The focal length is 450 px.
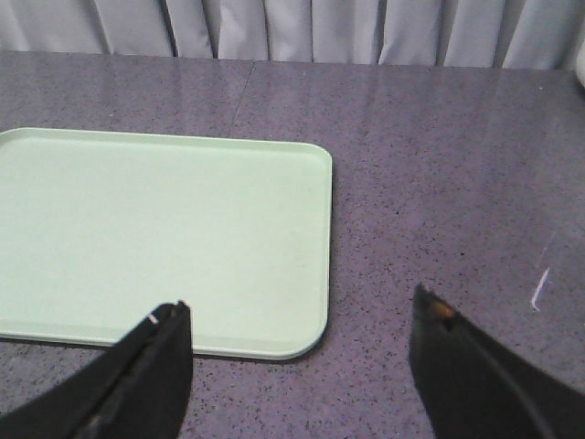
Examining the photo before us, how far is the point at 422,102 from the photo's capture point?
1.952ft

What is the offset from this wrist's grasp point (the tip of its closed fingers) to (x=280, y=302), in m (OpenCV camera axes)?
(-0.010, 0.039, 0.224)

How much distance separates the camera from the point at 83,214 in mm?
412

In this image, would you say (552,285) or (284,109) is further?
(284,109)

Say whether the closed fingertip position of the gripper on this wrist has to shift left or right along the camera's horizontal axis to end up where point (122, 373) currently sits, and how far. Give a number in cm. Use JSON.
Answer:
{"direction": "left", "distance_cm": 3.3}

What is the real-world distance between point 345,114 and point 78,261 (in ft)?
1.162

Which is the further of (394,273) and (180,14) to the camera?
(180,14)

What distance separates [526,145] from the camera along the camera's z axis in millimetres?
514

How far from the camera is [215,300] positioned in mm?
342

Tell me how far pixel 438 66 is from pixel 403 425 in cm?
56.2

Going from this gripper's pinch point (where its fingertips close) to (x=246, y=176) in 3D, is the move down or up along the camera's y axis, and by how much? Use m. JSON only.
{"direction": "up", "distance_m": 0.066}

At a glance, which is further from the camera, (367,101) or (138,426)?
(367,101)

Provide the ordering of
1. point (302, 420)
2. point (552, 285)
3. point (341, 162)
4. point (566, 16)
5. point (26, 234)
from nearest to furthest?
point (302, 420)
point (552, 285)
point (26, 234)
point (341, 162)
point (566, 16)

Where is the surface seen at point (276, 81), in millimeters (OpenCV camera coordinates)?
(-19, -182, 647)

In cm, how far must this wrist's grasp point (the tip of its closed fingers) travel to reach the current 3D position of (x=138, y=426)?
4.6

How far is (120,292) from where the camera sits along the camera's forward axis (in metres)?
0.347

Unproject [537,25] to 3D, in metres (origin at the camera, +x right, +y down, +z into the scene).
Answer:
(0.349, -0.259, 0.640)

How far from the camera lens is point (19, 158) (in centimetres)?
48.4

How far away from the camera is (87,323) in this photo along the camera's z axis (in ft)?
1.070

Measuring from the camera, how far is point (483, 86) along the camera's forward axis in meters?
0.634

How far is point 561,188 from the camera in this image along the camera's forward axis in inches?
17.75

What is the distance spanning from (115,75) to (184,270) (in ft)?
1.365

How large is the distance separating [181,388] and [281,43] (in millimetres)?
657

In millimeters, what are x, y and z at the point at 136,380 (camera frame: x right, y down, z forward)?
(-28, 31, 82)

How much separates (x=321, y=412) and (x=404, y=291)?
11.8cm

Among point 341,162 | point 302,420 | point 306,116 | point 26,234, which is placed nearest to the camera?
point 302,420

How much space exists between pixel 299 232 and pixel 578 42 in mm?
549
